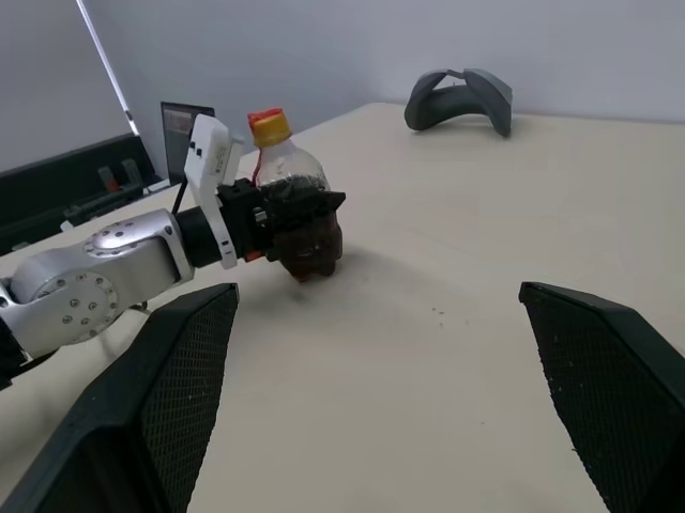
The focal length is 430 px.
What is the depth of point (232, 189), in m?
0.328
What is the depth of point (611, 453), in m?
0.071
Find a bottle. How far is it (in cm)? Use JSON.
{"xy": [289, 171], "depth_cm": 34.5}
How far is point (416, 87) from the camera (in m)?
0.659
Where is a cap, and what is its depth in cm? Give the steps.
Position in the image: (270, 127)
Opposite edges: (252, 131), (287, 122)
Span in the image = sqrt((287 - 252)^2 + (131 - 122)^2) = 36 px
Real span ≈ 2.9 cm
Distance = focal length * real span / span in the image = 430 * 2.9 / 36 = 34.6 cm
